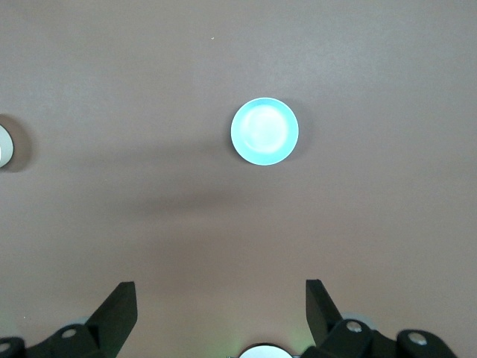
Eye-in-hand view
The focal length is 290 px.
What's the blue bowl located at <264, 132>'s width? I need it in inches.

about 4.9 inches

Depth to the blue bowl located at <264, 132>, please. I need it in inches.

about 21.7 inches

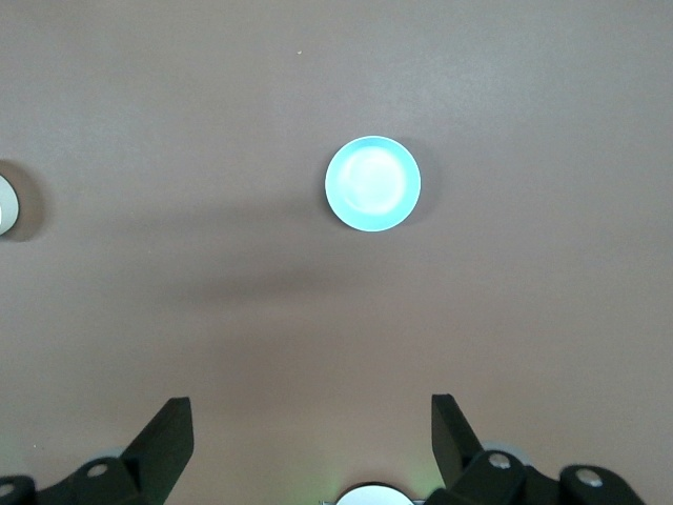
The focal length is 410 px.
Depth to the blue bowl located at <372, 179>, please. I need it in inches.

about 21.6 inches

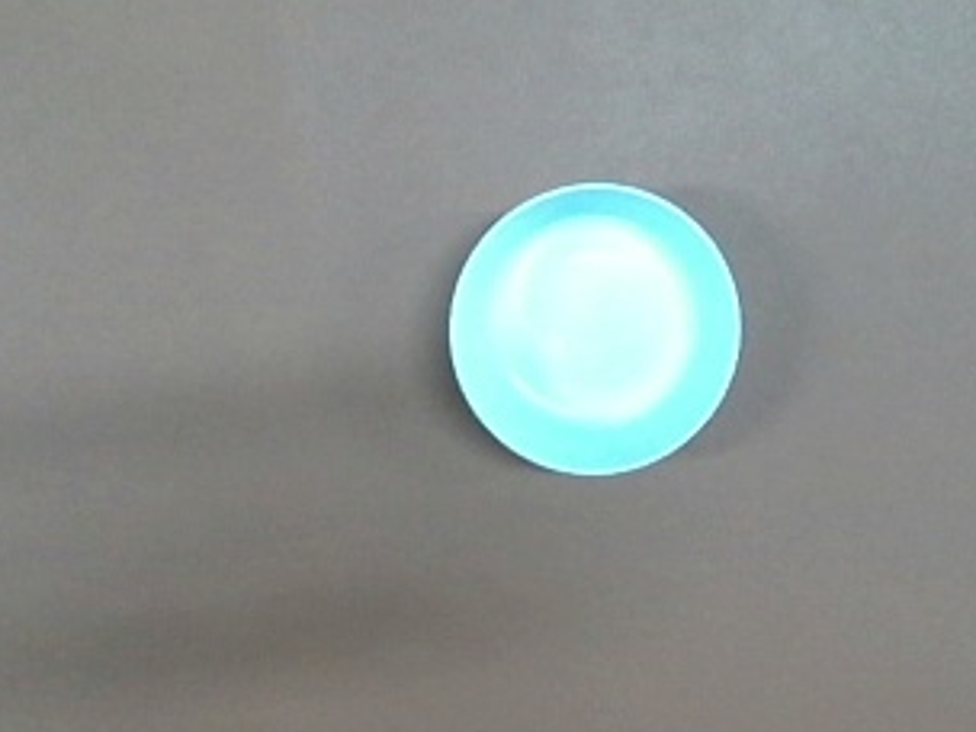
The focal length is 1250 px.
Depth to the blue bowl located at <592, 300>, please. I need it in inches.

about 21.5 inches

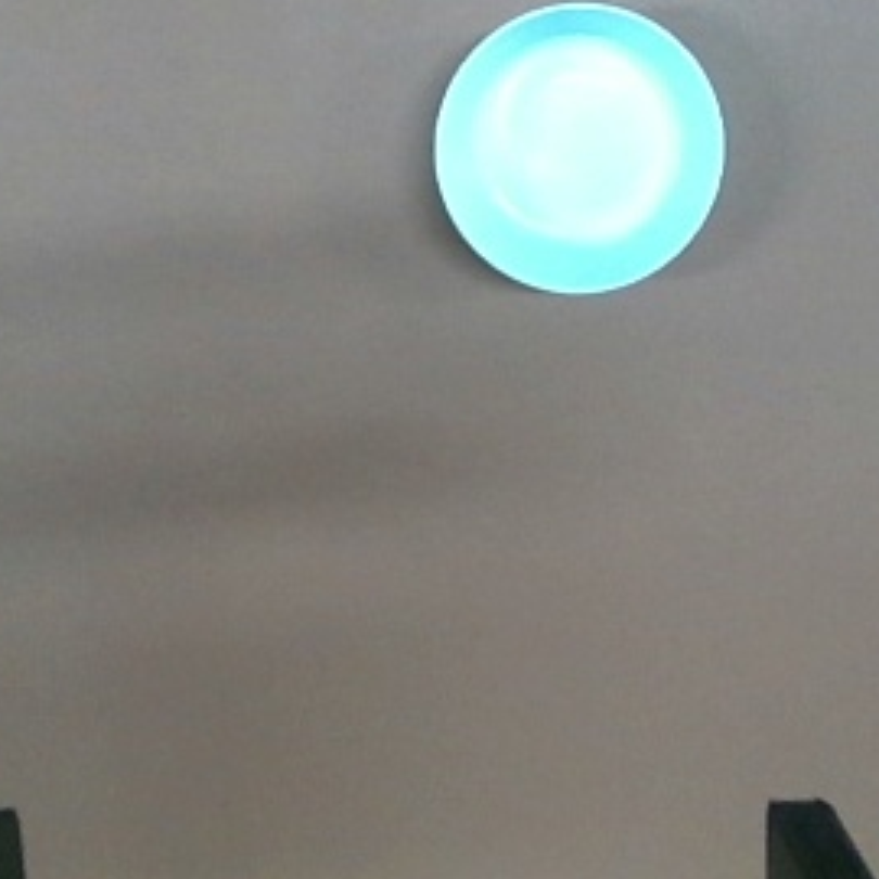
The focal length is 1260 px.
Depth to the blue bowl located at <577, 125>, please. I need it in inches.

about 22.0 inches

